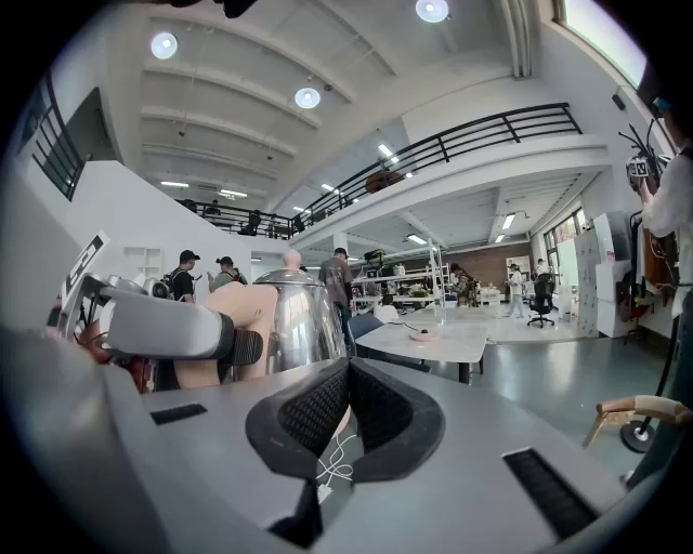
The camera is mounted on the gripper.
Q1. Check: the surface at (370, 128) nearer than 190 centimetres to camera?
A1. Nope

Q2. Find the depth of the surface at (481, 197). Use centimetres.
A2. 264.2 centimetres

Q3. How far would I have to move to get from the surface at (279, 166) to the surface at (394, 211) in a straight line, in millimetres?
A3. 5490 millimetres

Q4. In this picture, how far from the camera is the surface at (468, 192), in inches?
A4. 82.1 inches

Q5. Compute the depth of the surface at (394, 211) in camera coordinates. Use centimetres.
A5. 288.1 centimetres

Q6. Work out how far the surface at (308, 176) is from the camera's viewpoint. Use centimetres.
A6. 496.0 centimetres

